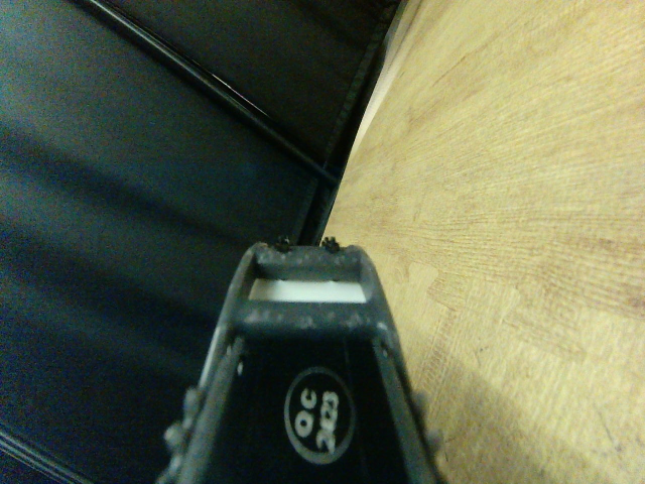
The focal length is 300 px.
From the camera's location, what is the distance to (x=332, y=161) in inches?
28.10

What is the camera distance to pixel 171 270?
610mm

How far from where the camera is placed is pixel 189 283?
61.8cm

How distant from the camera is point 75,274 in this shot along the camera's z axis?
0.57 m

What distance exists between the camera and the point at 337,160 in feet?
2.35

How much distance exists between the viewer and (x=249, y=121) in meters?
0.68
